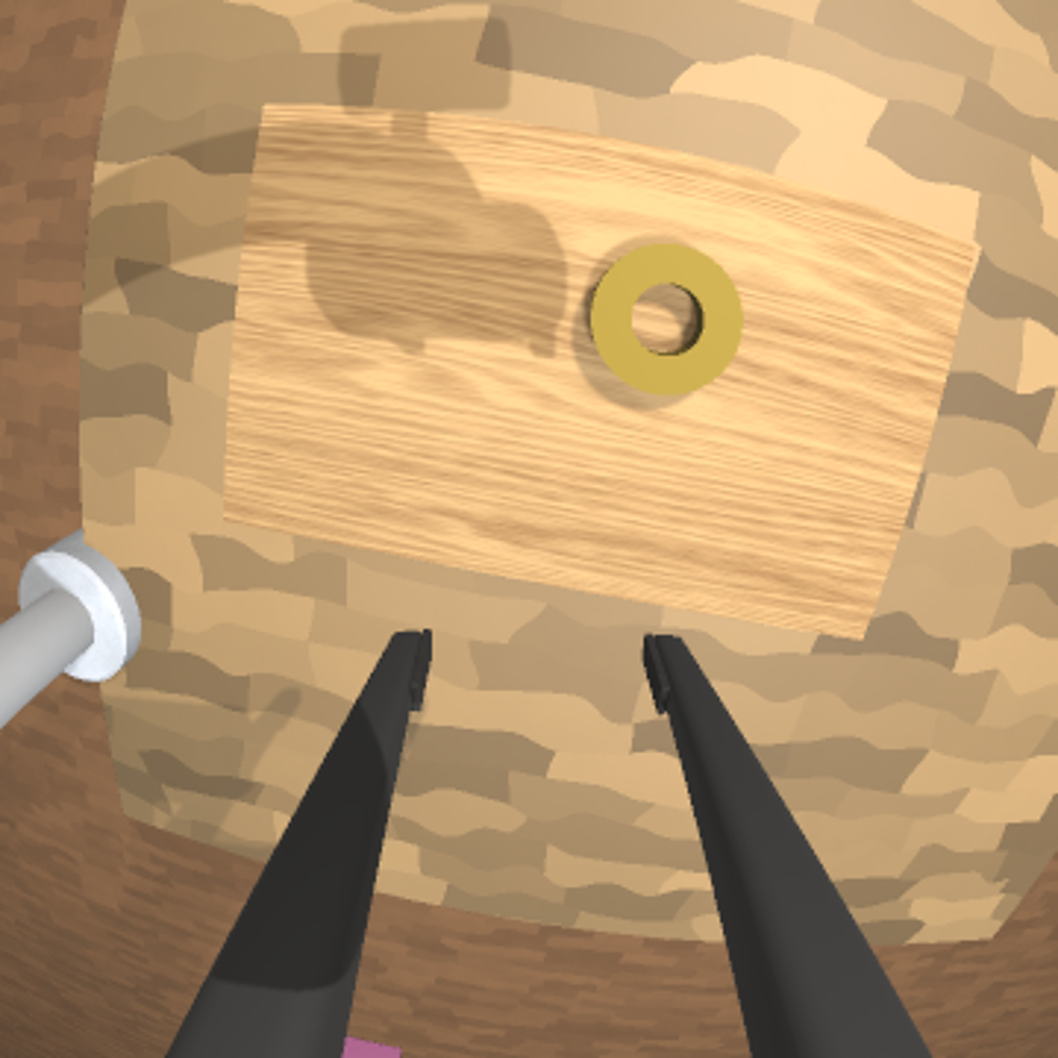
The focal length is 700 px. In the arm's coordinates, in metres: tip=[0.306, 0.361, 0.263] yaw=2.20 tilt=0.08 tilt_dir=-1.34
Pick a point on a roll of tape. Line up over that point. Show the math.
Roll of tape: pixel (712, 321)
Where the gripper would land: (559, 447)
Error right in the picture ≈ 0.065 m
Error up in the picture ≈ 0.064 m
Picture right, in the arm's axes = (cos(yaw), sin(yaw)) = (cos(2.20), sin(2.20)) = (-0.589, 0.808)
Picture up, in the arm's axes = (-sin(yaw), cos(yaw)) = (-0.808, -0.589)
Move = error right × picture right + error up × picture up = 0.065 × (-0.589, 0.808) + 0.064 × (-0.808, -0.589) = (-0.090, 0.015) m
Target = tip + move = (0.306, 0.361) + (-0.090, 0.015) = (0.216, 0.376) m
Length of the move = √((-0.090)² + 0.015²) = 0.091 m
Already lined up (within 0.02 m)? 0.091 ≥ 0.02, so no
